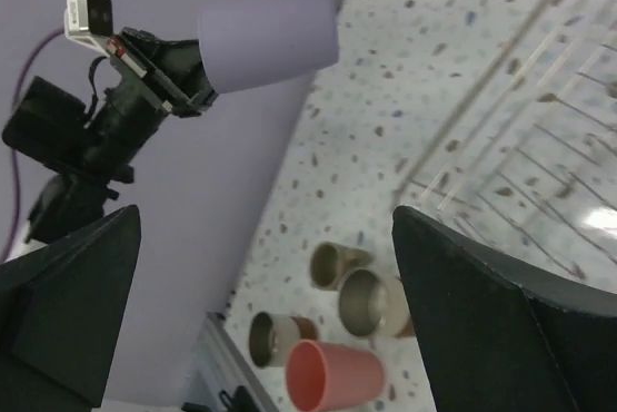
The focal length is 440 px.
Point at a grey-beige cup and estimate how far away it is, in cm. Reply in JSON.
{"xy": [374, 306], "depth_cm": 51.3}
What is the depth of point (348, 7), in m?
0.80
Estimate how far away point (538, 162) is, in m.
0.45
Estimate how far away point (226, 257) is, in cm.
90.2
